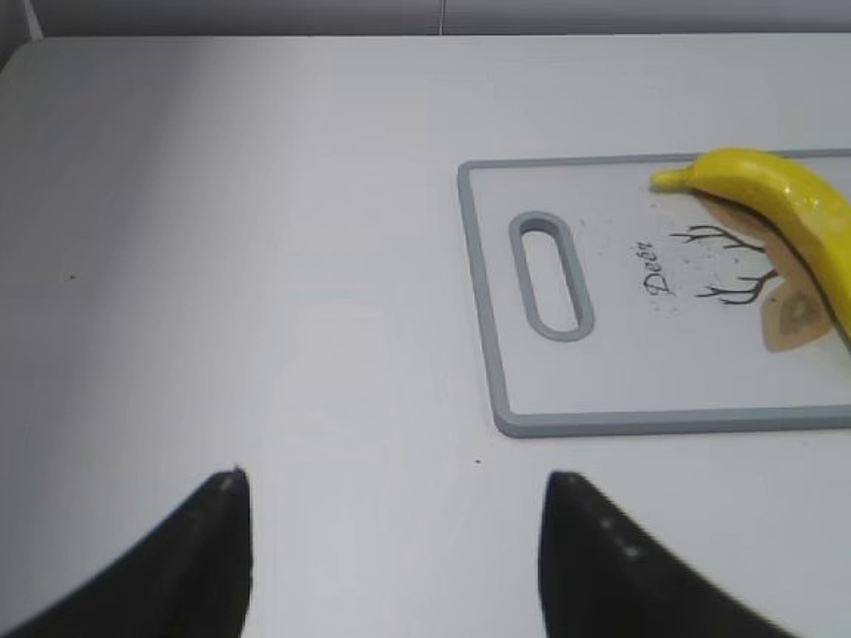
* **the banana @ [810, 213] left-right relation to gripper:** right
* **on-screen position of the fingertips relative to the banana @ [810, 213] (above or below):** below
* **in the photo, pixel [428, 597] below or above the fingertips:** below
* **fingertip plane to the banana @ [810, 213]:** 34 centimetres
